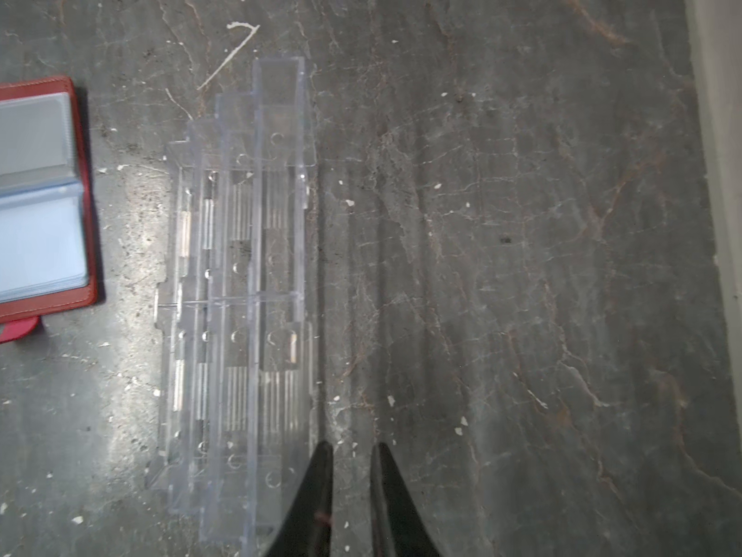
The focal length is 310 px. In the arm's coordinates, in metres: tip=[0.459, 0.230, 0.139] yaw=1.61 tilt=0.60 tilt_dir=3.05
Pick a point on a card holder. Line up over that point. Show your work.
Card holder: pixel (82, 202)
Spot straight below the gripper: (335, 379)
Gap right in the image ≈ -0.179 m
Gap up in the image ≈ 0.117 m
Image right, in the arm's axes = (cos(yaw), sin(yaw)) = (cos(1.61), sin(1.61)) = (-0.039, 0.999)
Image up, in the arm's axes = (-sin(yaw), cos(yaw)) = (-0.999, -0.039)
Move = gap right × image right + gap up × image up = -0.179 × (-0.039, 0.999) + 0.117 × (-0.999, -0.039) = (-0.110, -0.183) m
Target = tip + move = (0.459, 0.230) + (-0.110, -0.183) = (0.349, 0.047) m
Distance to move = √((-0.110)² + (-0.183)²) = 0.214 m
Lined up before the move (within 0.02 m)? 0.214 ≥ 0.02, so no
